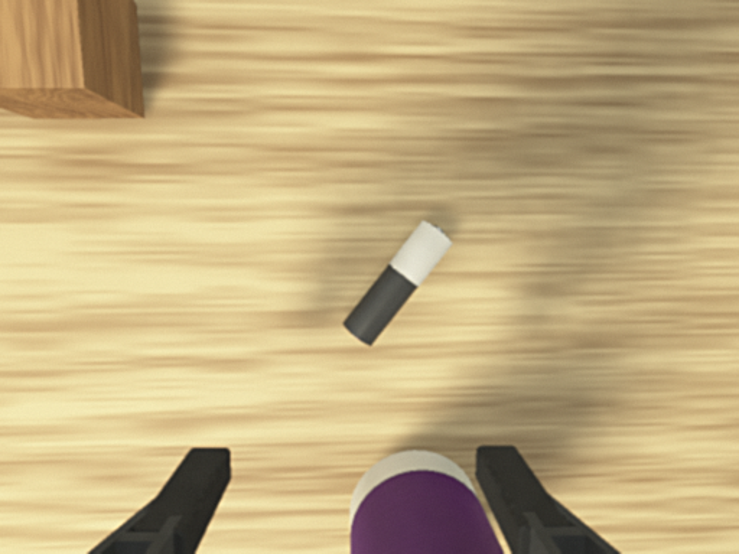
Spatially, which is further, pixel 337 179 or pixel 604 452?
pixel 604 452

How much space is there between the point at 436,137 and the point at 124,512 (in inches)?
7.71

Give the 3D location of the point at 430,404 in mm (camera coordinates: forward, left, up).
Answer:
(190, -25, -53)

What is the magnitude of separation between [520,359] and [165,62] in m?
0.178

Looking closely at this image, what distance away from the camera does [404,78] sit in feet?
0.567

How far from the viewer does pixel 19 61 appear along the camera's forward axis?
12.8 centimetres

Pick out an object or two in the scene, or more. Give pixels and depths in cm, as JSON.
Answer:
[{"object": "battery", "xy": [397, 283], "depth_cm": 16.8}, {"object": "cube", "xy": [71, 59], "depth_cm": 12.9}]

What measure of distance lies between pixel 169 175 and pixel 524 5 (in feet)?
0.483

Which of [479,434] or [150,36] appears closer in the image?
[150,36]

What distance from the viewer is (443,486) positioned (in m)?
0.167

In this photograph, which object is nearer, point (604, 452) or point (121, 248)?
point (121, 248)

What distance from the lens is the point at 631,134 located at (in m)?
0.180

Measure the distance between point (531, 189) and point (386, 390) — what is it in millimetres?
99

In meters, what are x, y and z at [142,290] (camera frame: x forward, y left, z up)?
(0.177, 0.088, -0.005)

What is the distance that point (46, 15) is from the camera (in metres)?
0.127

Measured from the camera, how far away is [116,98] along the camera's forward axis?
14.8 centimetres

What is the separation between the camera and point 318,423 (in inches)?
7.40

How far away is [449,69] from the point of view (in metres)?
0.173
